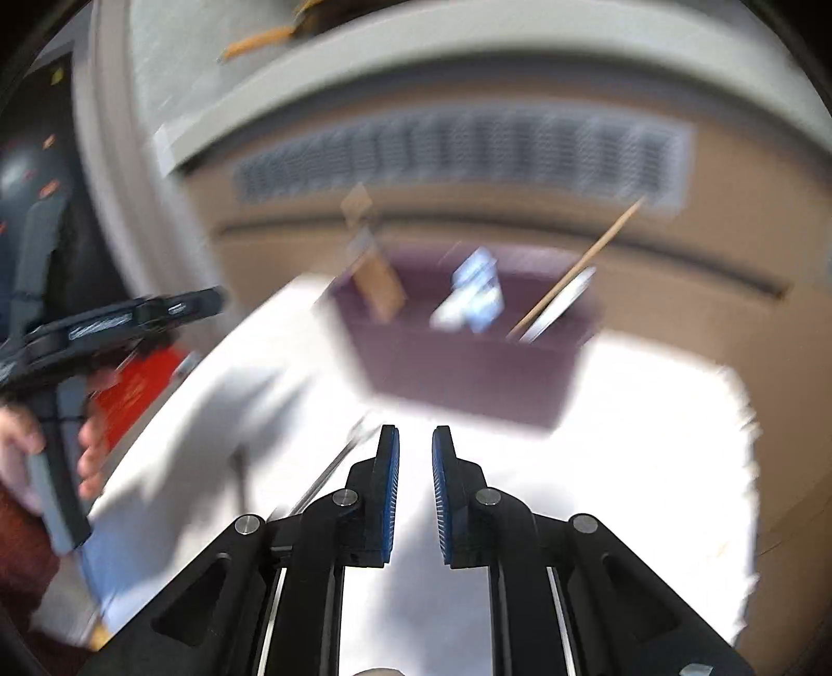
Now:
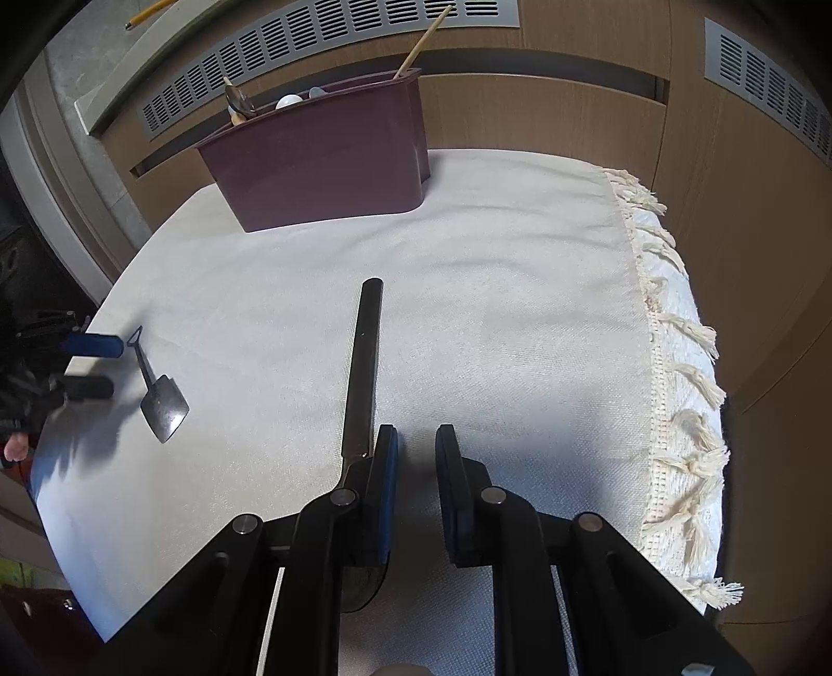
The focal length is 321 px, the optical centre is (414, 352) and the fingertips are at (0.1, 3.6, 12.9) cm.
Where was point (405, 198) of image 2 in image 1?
[545, 416]
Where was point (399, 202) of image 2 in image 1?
[538, 419]
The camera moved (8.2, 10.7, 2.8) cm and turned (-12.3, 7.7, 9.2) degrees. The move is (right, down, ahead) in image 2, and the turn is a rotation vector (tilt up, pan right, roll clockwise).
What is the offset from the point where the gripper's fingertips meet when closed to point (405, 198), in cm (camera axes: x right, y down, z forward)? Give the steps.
In image 1: (545, 416)
Lens distortion: too large to triangulate
Depth ≈ 22.2 cm
Right of the camera ≈ -0.7 cm
Down from the camera ≈ -11.6 cm
From the fingertips = (right, down, depth) − fingertips = (-0.7, -11.6, 22.2) − (0.1, 3.6, 12.9) = (-0.8, -15.2, 9.3) cm
Would the fingertips close on that exact spot? no
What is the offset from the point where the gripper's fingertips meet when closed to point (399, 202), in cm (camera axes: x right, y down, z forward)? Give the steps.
In image 1: (538, 419)
Lens distortion: too large to triangulate
Depth ≈ 22.3 cm
Right of the camera ≈ -1.1 cm
Down from the camera ≈ -11.4 cm
From the fingertips = (right, down, depth) − fingertips = (-1.1, -11.4, 22.3) − (0.1, 3.6, 12.9) = (-1.2, -15.0, 9.4) cm
Would the fingertips close on that exact spot? no
